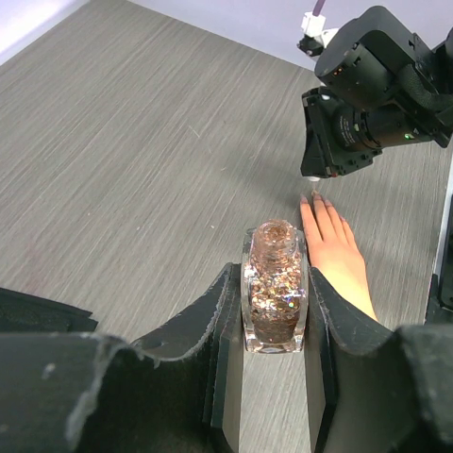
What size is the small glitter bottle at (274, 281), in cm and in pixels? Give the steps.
True size ≈ 4.4 cm
Opposite edges: (274, 220), (274, 352)
Apparent size = 352 - 220 = 132 px
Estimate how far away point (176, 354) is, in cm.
6.5
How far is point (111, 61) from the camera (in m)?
0.597
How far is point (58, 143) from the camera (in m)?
0.501
